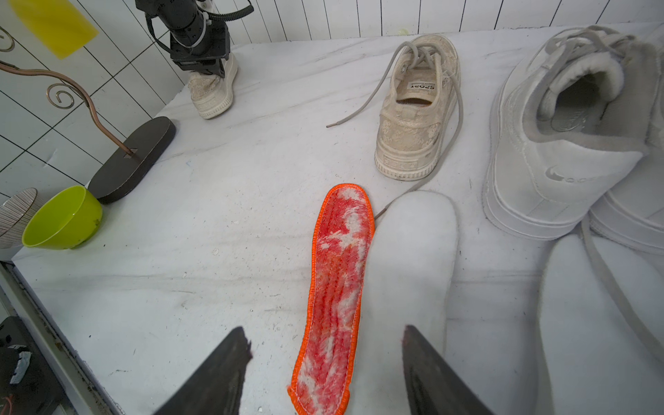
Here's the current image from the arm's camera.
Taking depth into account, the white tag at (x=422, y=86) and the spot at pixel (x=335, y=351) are 30.9 cm apart.
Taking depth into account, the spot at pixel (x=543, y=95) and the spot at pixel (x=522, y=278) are 15.6 cm apart.
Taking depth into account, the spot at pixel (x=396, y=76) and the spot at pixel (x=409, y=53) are 3.4 cm apart.
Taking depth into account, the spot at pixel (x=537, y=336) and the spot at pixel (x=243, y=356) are 22.3 cm apart.
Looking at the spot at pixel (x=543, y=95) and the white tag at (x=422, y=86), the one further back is the white tag at (x=422, y=86).
